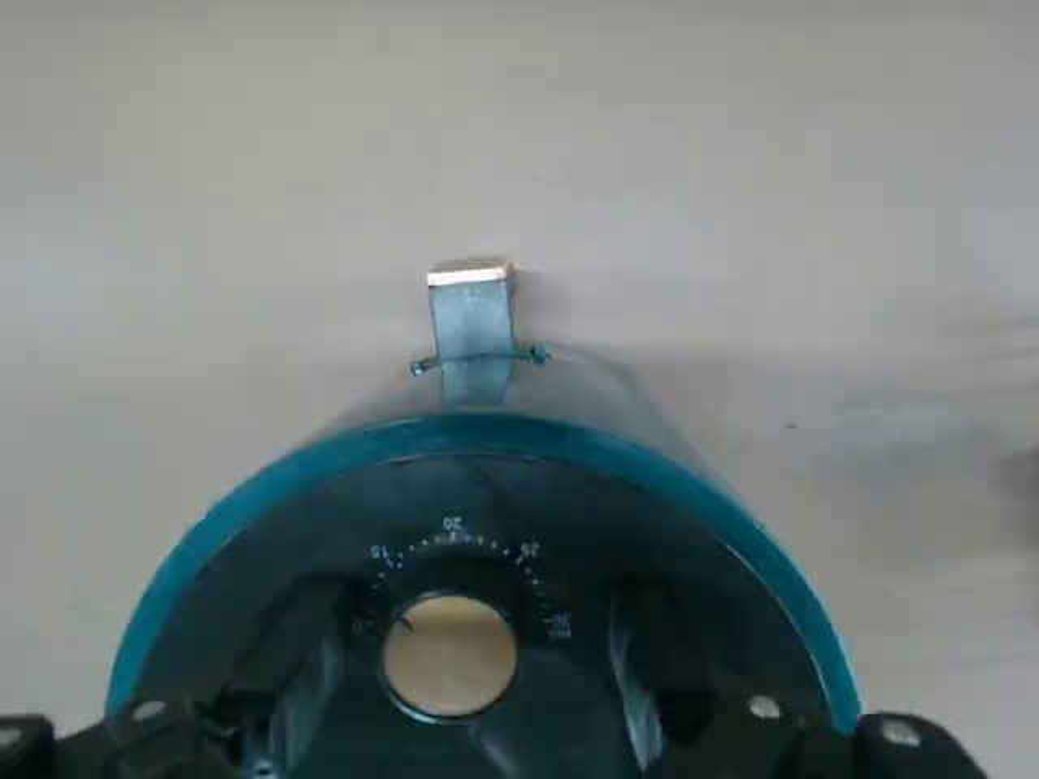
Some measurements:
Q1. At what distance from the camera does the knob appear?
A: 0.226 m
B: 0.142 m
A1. B

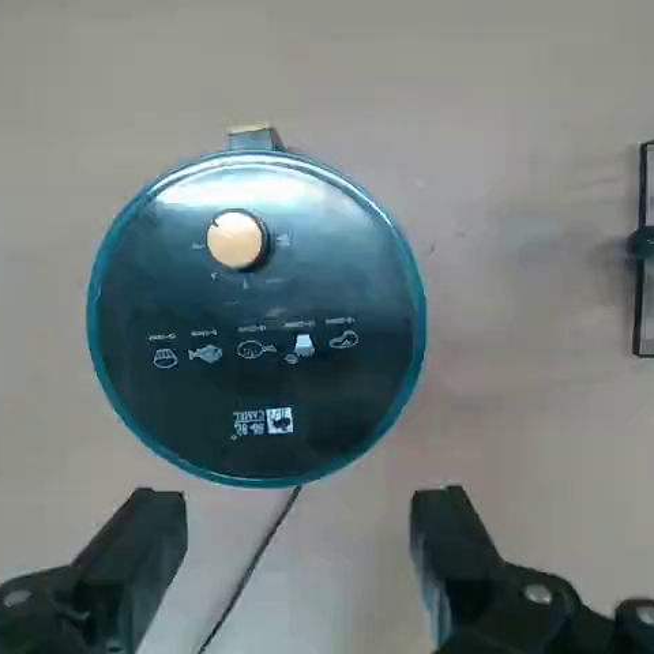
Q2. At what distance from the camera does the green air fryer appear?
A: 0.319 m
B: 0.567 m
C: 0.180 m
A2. A

